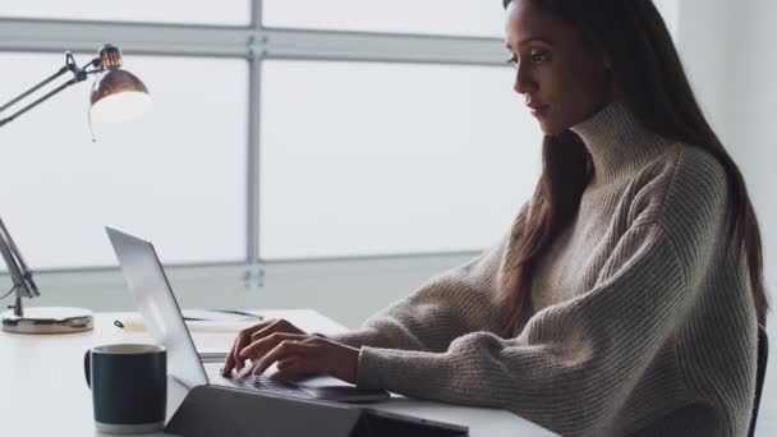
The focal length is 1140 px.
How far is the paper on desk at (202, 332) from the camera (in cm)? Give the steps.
Opposite edges: (113, 324), (235, 337)
Actual size ≈ 22.0 cm
Apparent size = √((235 - 113)² + (337 - 324)²) = 123 px
Depth = focal length × actual size / apparent size = 1140 × 22.0 / 123 = 203.9 cm
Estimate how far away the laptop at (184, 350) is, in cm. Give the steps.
Opposite edges: (105, 227), (378, 400)
Actual size ≈ 41.0 cm
Apparent size = √((378 - 105)² + (400 - 227)²) = 323 px
Depth = focal length × actual size / apparent size = 1140 × 41.0 / 323 = 144.7 cm
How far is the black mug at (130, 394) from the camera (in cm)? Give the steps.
Opposite edges: (125, 343), (125, 434)
Actual size ≈ 10.2 cm
Apparent size = 434 - 343 = 91 px
Depth = focal length × actual size / apparent size = 1140 × 10.2 / 91 = 127.8 cm
